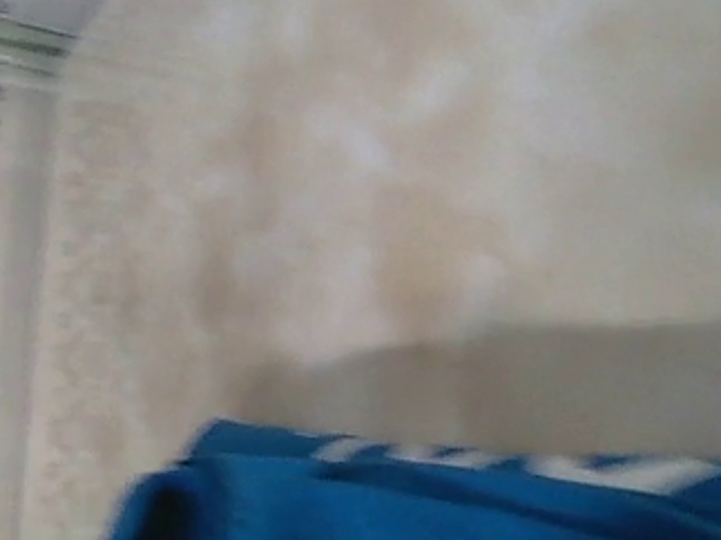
Question: I'm trying to figure out how much farther back pixel (148, 458) is than pixel (393, 184). Any idea in mm?
Answer: about 148 millimetres

Question: farther from camera: pixel (483, 505) than pixel (92, 30)? True or false?
Answer: false

Question: Estimate depth: pixel (47, 68). [mm]
Answer: about 707 millimetres

Question: Tell me how far into the scene pixel (719, 94) sits, measured from the camera. [mm]
Answer: about 140 millimetres

Question: Report the depth value at pixel (606, 63). [mm]
Answer: about 163 millimetres

Question: Give me the direct distance from pixel (606, 63) to pixel (483, 505). [mm]
Answer: about 84 millimetres

